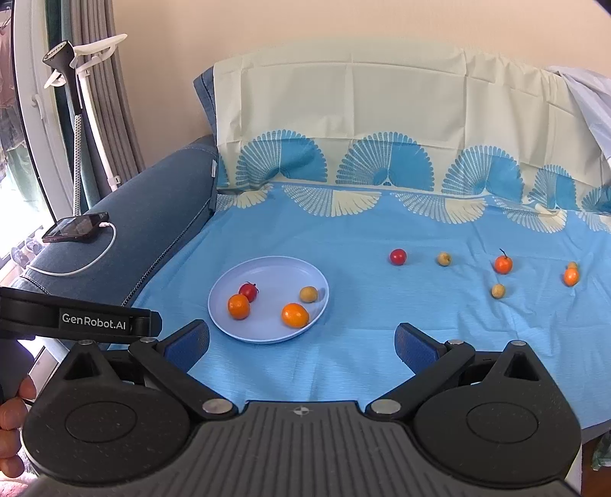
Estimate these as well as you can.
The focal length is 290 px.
Mirror the photo across its vertical centre line. From the phone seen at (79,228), which way is the red fruit seen at (249,290) now, left or right?
Left

Which of the orange fruit seen at (296,316) or the phone would a right-to-left scan of the image pass over second?
The phone

